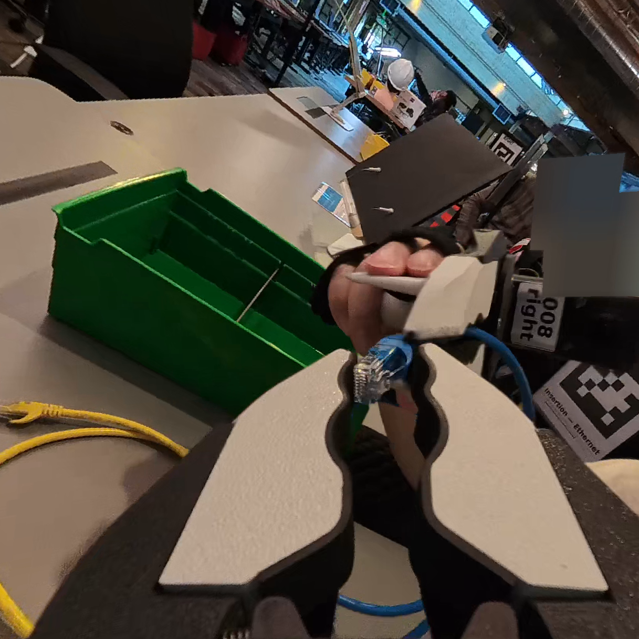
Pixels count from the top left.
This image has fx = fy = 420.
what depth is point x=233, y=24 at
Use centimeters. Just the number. 511.4
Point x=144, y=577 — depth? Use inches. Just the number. 2.5
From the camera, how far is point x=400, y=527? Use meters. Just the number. 0.392
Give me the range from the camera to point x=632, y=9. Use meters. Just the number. 4.580
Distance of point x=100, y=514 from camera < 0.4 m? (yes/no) Yes
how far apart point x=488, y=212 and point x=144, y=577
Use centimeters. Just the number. 210.9
